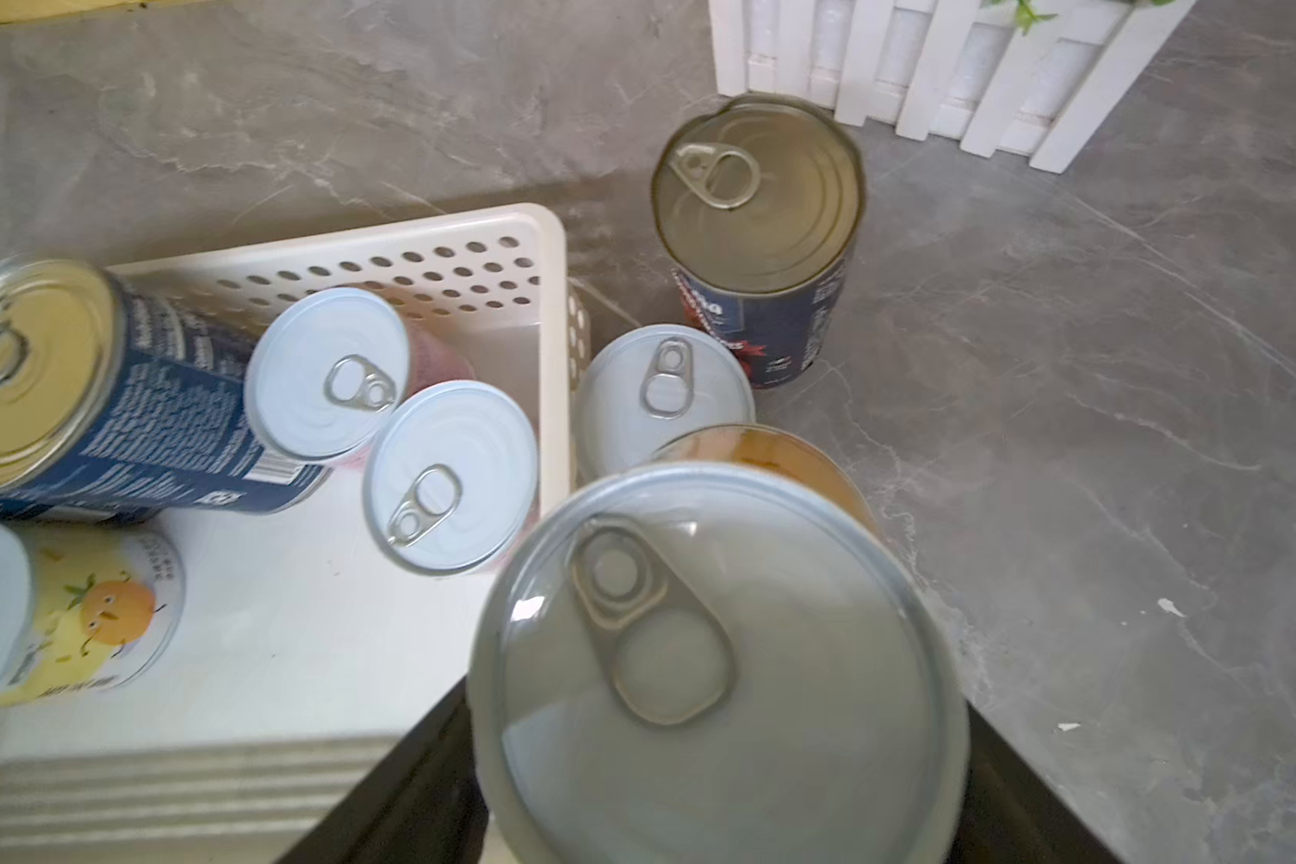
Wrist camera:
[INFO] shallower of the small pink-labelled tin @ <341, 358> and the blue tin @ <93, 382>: blue tin
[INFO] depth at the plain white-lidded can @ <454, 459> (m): 0.214
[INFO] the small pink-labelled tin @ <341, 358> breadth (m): 0.078
